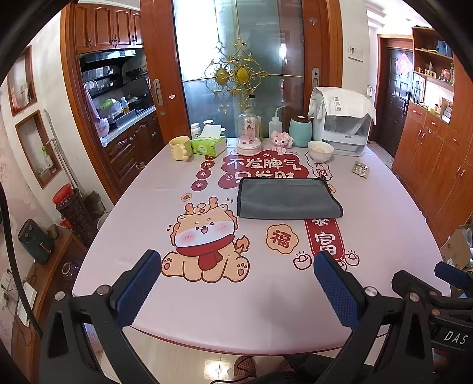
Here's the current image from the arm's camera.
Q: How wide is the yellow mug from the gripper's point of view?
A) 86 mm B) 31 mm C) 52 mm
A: A)
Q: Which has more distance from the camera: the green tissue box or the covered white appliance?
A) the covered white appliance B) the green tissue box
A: B)
